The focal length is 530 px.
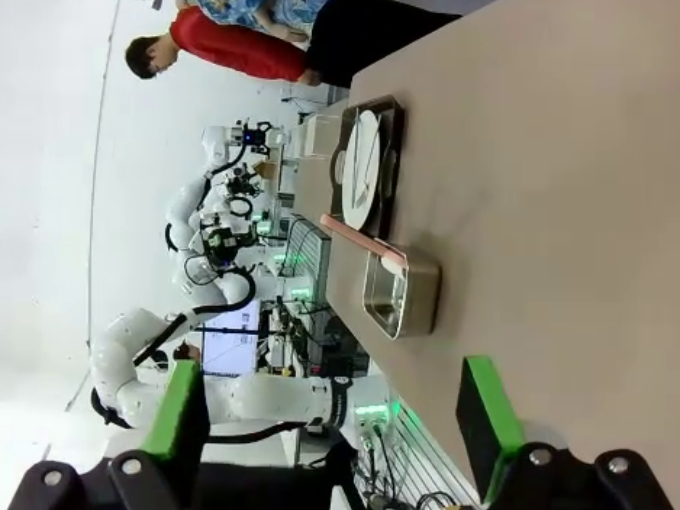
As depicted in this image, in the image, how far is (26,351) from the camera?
4.107 meters

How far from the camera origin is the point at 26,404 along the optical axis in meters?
3.888

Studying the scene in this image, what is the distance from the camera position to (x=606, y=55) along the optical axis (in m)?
0.417

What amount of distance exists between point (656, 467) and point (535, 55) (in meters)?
0.439

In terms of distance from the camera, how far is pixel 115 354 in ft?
3.665

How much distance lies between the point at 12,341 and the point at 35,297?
1.624ft

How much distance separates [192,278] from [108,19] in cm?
355.4

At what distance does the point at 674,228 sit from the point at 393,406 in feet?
3.164

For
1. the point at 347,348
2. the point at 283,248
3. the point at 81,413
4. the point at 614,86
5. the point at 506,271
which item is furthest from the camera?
the point at 81,413

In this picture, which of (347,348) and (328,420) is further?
(347,348)

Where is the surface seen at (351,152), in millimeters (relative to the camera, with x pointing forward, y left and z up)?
(1193, -27, 236)

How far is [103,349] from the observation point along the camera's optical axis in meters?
1.114

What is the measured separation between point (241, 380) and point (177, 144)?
3.558 meters

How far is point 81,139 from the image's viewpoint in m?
3.955

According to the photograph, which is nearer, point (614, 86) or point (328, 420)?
point (614, 86)

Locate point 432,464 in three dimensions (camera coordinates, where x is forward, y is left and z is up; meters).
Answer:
(1.000, -0.188, -0.428)

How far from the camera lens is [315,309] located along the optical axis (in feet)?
7.607

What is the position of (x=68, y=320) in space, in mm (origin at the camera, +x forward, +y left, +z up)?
(4176, 2390, -595)

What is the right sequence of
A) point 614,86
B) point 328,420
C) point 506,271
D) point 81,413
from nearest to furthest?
point 614,86
point 506,271
point 328,420
point 81,413

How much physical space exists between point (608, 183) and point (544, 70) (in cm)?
17.0

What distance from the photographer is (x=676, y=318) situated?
1.084 ft

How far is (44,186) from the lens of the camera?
391.6 cm

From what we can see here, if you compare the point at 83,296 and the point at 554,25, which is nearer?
the point at 554,25
